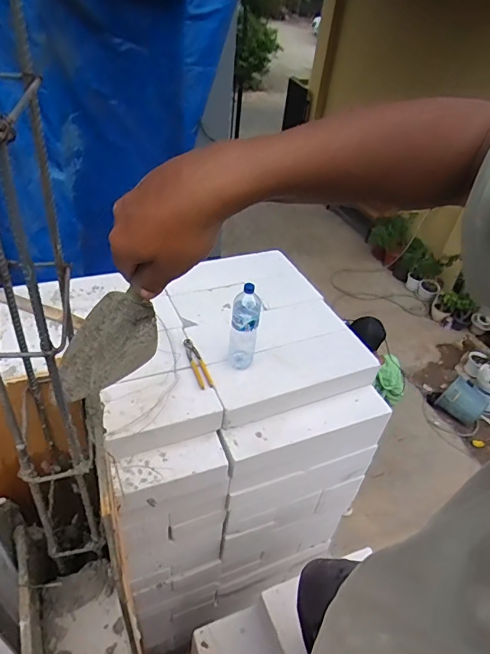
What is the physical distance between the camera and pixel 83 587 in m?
0.610

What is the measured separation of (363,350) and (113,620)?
1152 millimetres

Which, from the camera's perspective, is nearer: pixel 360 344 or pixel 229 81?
pixel 360 344

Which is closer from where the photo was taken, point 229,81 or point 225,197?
point 225,197

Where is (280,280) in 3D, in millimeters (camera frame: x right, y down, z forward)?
(141, -188, 1739)

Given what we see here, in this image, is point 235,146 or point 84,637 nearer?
point 235,146

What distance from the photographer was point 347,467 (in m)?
1.598

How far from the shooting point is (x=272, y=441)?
4.447 ft

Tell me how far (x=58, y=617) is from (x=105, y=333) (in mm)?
401

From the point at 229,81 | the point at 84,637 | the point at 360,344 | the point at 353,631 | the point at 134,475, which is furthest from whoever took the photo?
the point at 229,81

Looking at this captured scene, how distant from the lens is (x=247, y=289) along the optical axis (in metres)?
1.246

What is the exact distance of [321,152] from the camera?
329 mm

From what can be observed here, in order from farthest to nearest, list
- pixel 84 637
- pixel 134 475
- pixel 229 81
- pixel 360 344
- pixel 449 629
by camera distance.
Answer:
pixel 229 81 → pixel 360 344 → pixel 134 475 → pixel 84 637 → pixel 449 629

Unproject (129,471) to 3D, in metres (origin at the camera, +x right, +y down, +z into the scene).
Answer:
(-0.319, 0.398, 1.197)

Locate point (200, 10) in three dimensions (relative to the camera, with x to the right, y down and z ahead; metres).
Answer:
(-0.231, -1.644, 2.252)

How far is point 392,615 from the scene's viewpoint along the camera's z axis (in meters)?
0.352

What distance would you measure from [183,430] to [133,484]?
20.6cm

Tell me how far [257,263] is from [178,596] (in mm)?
1377

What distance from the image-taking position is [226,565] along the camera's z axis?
1.757m

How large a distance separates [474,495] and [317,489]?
1.401 metres

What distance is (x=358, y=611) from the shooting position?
0.396m

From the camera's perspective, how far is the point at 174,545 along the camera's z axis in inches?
57.82

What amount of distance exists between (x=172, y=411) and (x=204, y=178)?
101.7 centimetres
